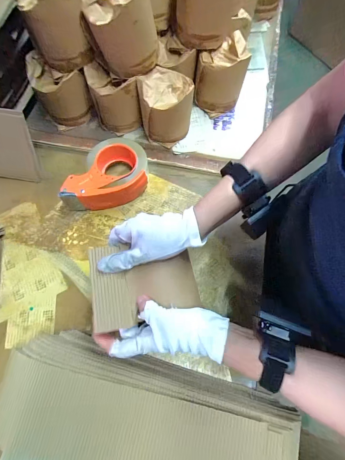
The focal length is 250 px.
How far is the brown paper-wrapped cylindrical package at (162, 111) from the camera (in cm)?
50.9
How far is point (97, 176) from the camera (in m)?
0.458
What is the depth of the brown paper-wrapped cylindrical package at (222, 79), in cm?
53.1
